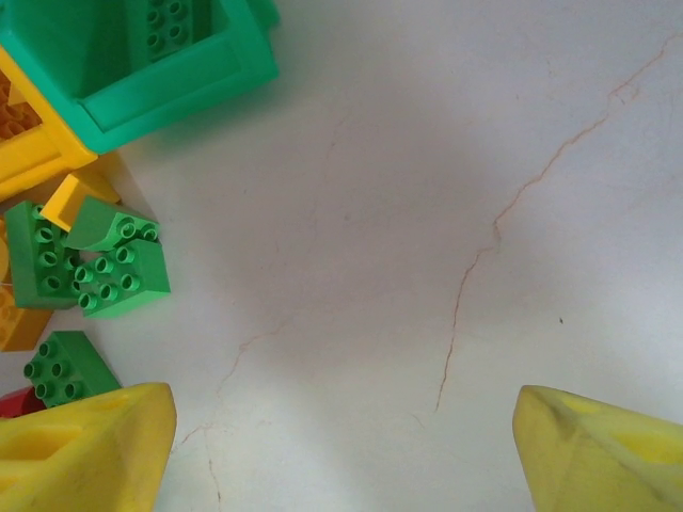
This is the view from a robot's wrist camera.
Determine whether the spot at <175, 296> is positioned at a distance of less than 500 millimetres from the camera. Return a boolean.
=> true
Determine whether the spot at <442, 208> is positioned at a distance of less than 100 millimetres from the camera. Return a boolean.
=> false
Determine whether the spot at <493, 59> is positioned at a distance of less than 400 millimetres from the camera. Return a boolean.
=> true
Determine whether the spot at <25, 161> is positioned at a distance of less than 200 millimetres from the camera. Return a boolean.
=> false
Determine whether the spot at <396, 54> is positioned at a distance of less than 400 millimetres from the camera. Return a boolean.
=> true
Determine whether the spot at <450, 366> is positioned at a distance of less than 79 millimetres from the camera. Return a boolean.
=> false
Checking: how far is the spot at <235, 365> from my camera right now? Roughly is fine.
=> approximately 222 millimetres
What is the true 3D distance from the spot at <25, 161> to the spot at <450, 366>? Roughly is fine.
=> approximately 266 millimetres
